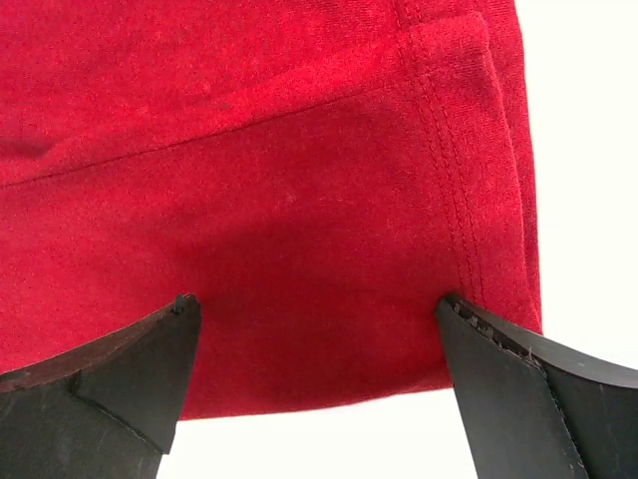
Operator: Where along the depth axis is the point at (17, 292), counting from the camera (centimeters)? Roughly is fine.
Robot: 16 cm
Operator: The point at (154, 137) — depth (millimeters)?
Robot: 137 mm
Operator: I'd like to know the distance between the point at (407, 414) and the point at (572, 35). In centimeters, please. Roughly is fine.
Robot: 15 cm
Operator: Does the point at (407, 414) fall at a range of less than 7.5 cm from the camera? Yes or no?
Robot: no
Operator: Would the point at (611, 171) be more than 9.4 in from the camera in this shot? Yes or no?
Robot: no
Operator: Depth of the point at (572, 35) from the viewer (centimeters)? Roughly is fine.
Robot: 12 cm
